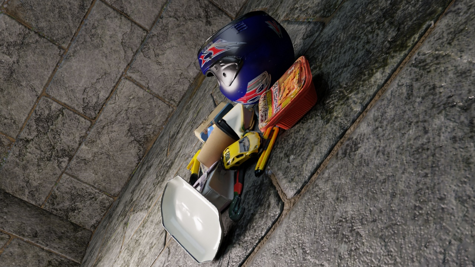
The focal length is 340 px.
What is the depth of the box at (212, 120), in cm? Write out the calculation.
Edge pixels: (229, 102), (199, 140)
Physical size ≈ 17.6 cm
Apparent size = √((229 - 199)² + (140 - 102)²) = 48 px
Depth = focal length × physical size / apparent size = 340 × 17.6 / 48 = 124.7 cm
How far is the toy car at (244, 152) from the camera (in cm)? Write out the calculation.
Edge pixels: (222, 162), (262, 137)
Physical size ≈ 12.9 cm
Apparent size = √((262 - 222)² + (162 - 137)²) = 47 px
Depth = focal length × physical size / apparent size = 340 × 12.9 / 47 = 93.3 cm
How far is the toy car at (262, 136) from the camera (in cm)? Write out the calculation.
Edge pixels: (243, 133), (270, 133)
Physical size ≈ 7.7 cm
Apparent size = 270 - 243 = 27 px
Depth = focal length × physical size / apparent size = 340 × 7.7 / 27 = 97.0 cm
